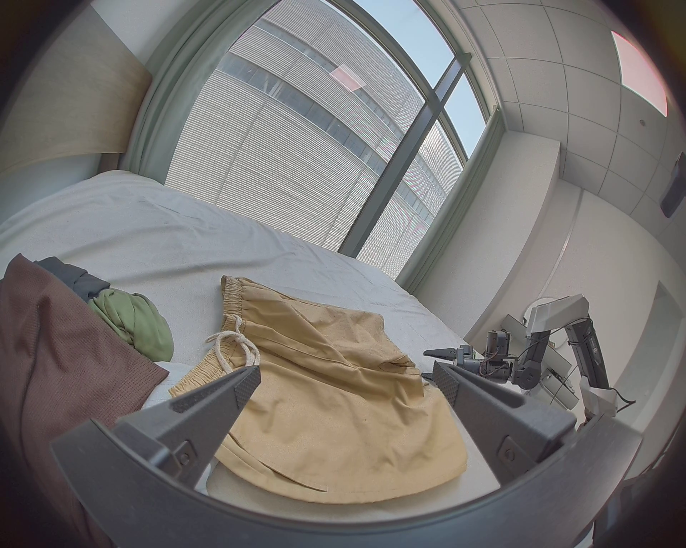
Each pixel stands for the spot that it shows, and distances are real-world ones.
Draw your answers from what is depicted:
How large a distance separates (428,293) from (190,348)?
222.4 centimetres

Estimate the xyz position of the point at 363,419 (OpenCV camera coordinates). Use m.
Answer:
(0.029, 0.214, 0.228)

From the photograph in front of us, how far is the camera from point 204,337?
21.1 centimetres

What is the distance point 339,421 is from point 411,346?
40.2cm

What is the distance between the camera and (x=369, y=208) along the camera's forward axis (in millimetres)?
1405

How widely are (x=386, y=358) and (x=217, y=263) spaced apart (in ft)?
1.366

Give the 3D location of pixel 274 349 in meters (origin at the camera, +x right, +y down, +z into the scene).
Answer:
(-0.101, 0.109, 0.248)

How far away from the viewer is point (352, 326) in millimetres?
395

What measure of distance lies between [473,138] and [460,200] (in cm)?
84.6

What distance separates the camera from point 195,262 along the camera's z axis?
0.331 m

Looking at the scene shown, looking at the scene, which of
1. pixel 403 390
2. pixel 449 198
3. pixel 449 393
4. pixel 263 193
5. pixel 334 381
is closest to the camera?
pixel 449 393

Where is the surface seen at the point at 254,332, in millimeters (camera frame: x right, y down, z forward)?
(-129, 83, 244)

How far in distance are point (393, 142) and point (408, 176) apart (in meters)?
0.322

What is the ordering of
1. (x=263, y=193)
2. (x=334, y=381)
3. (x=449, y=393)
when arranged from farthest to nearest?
(x=263, y=193) → (x=334, y=381) → (x=449, y=393)

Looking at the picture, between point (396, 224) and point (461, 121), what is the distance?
1.417 metres

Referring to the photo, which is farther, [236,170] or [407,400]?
[236,170]

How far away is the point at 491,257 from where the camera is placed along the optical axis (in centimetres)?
167.6

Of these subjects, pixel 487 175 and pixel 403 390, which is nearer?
pixel 403 390

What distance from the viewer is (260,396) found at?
7.27 inches

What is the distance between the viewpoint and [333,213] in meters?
1.311

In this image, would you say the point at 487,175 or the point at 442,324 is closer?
the point at 442,324

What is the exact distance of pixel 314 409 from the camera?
215 mm

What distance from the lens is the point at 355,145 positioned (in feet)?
3.718
